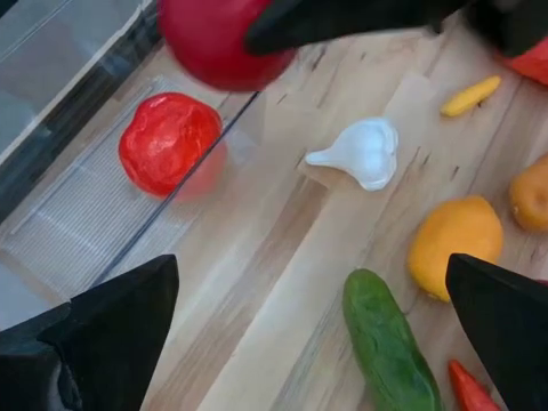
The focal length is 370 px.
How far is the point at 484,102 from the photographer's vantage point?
342 millimetres

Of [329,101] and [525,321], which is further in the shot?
[329,101]

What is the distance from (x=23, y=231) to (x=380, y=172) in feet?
0.97

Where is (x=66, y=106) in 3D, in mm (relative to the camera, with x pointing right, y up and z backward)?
(-185, 88, -331)

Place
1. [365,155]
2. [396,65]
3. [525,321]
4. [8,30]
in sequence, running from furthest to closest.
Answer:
1. [8,30]
2. [396,65]
3. [365,155]
4. [525,321]

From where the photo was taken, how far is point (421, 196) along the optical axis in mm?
313

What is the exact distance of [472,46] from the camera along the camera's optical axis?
0.36m

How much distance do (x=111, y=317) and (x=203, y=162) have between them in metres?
0.16

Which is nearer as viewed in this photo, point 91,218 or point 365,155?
point 365,155

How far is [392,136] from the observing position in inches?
11.27

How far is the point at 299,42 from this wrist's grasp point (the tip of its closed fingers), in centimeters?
9.6

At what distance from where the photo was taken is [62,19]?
0.879 ft

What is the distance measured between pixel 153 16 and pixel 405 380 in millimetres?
381

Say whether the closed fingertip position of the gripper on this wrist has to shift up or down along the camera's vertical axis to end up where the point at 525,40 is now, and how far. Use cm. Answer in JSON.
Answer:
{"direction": "up", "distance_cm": 8.0}

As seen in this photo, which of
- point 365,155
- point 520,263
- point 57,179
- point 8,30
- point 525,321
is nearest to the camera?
point 525,321

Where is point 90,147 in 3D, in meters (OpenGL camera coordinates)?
(-0.164, 0.052, -0.333)

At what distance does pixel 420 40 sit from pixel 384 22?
258mm

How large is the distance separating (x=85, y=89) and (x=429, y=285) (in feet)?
1.09

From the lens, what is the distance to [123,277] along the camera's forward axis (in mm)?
89

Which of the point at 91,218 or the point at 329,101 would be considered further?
the point at 329,101

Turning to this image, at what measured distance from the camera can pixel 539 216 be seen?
0.27 meters

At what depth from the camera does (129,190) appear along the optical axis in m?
0.32

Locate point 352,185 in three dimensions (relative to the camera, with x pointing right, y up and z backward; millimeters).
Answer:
(68, 17, -318)

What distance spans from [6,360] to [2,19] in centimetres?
193.1

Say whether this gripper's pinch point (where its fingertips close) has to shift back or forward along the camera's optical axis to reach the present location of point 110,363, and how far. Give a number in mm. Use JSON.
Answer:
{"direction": "back", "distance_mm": 36}

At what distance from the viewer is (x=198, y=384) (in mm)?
270

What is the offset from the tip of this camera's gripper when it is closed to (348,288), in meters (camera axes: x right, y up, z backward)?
(0.043, -0.040, -0.159)
